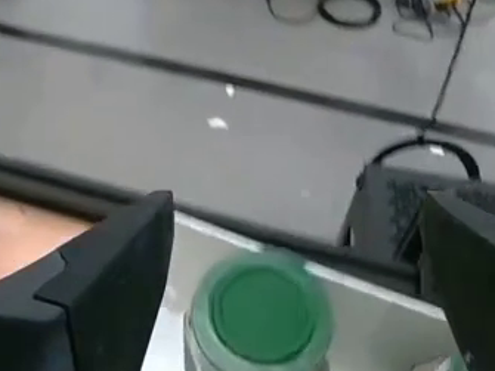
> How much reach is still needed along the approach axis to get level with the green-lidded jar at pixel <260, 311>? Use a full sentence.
Along the gripper's pointing direction, the green-lidded jar at pixel <260, 311> lies ahead of the fingertips by 23 millimeters.
